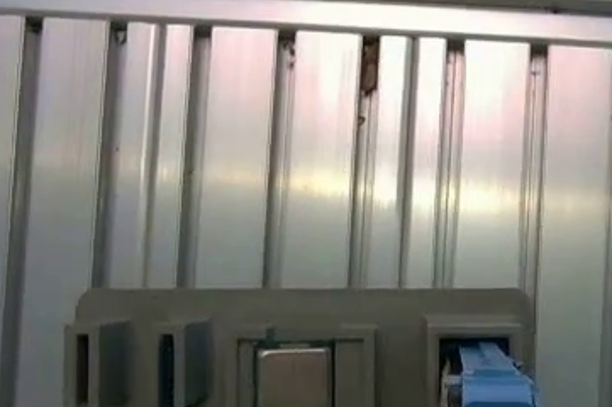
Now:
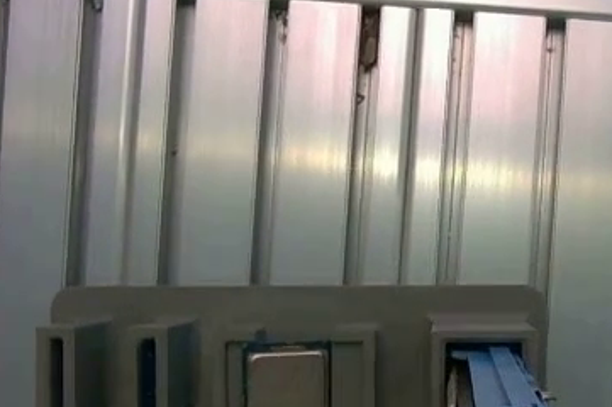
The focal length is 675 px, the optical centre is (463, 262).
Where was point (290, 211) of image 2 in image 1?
[298, 224]
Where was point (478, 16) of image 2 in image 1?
[468, 43]
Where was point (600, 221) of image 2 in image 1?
[583, 230]
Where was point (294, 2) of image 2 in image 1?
[300, 33]
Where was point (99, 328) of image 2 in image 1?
[121, 325]
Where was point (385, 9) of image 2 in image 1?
[384, 38]
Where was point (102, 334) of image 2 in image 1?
[124, 332]
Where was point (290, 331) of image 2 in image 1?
[299, 333]
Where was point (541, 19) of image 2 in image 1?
[525, 46]
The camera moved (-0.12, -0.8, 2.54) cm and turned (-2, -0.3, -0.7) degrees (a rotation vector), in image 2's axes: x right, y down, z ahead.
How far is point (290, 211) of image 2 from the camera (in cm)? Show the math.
In image 1: (298, 224)
Lens distortion: small
Without the rotation = (298, 224) rotated by (2, 0.3, 0.7) degrees = (302, 198)
Disparity in y = 198 − 211 = -13 px
Pixels from centre = 198 − 262 = -64 px
Depth = (focal length × move down − pixels from centre × move ahead) ÷ disparity = (675 × (-0.8) − (-64) × 2.54) ÷ (-13) = (-540 − (-162.56)) ÷ (-13) = -377.44 ÷ (-13) = 29.0 cm
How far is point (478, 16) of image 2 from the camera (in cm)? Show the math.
In image 1: (468, 43)
Lens distortion: small
Without the rotation = (468, 43) rotated by (2, 0.3, 0.7) degrees = (474, 17)
Disparity in x = 474 − 478 = -4 px, too small to triangulate
Depth ≈ 28.9 cm
